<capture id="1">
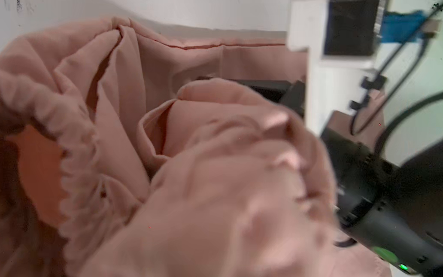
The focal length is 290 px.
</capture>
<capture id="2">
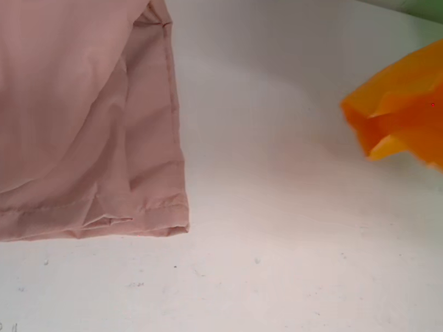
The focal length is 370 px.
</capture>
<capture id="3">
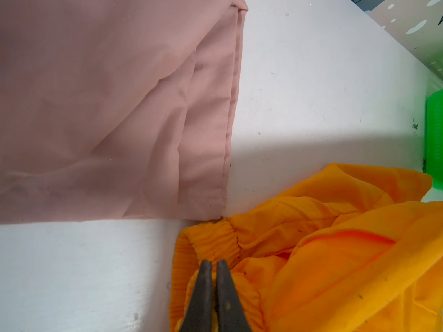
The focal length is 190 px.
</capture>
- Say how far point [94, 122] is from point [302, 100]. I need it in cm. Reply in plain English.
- Best guess: 22.5 cm.
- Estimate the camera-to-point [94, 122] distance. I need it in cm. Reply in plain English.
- The depth is 9.4 cm.
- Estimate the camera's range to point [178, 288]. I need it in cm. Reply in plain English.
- Maybe 14.7 cm.
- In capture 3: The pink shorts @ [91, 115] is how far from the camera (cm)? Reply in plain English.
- I'd say 9.4 cm.
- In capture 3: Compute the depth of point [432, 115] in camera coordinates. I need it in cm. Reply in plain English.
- Close to 42.0 cm.
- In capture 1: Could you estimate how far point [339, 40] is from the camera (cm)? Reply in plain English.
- Around 18.0 cm.
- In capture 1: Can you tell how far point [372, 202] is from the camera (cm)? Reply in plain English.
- Roughly 22.1 cm.
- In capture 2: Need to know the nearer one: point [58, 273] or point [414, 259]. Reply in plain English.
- The nearer one is point [58, 273].
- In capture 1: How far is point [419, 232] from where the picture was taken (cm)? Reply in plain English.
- I'd say 19.6 cm.
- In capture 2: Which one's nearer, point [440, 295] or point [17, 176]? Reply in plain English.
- Point [17, 176] is nearer the lens.
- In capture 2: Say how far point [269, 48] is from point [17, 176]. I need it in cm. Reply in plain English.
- It's about 30.0 cm.
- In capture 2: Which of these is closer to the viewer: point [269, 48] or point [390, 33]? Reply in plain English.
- Point [269, 48], I think.
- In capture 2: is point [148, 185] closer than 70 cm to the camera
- Yes.
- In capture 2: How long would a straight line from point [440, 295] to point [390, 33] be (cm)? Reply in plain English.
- About 30.7 cm apart.
